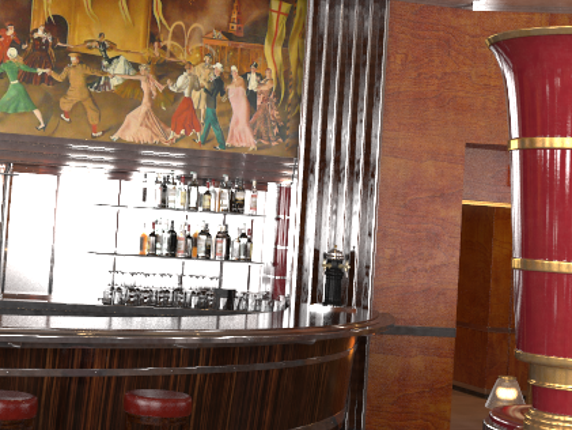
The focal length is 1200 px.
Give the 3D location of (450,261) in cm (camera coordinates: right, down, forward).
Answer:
(134, 38, 1004)

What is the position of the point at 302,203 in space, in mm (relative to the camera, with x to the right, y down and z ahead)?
(128, -95, 9765)

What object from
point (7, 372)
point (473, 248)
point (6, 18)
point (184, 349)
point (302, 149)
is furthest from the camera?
point (473, 248)

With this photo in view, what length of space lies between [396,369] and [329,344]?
191cm

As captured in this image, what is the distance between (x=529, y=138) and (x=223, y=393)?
501cm

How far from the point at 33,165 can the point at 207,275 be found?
1684mm

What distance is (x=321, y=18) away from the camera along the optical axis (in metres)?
9.80

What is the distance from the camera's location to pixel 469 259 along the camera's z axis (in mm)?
13484

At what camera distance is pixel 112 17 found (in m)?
9.31

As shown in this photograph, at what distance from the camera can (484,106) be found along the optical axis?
10071mm

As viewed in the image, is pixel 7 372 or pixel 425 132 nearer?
pixel 7 372

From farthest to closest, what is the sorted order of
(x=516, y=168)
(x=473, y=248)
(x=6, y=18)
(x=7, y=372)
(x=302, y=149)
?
(x=473, y=248) → (x=302, y=149) → (x=6, y=18) → (x=7, y=372) → (x=516, y=168)

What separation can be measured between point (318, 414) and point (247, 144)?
253 cm

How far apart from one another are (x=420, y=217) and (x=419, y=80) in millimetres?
1111

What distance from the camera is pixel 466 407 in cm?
1226

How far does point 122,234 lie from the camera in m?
9.57

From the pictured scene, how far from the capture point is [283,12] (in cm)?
981

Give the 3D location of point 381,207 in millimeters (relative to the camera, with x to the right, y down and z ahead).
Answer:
(763, -64, 9822)

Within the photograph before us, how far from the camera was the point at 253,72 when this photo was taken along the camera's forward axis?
9.73 meters

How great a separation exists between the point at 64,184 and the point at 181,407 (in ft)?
12.3

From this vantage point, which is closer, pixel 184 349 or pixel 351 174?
pixel 184 349

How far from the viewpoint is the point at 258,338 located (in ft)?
22.5

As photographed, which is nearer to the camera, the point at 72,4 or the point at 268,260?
the point at 72,4
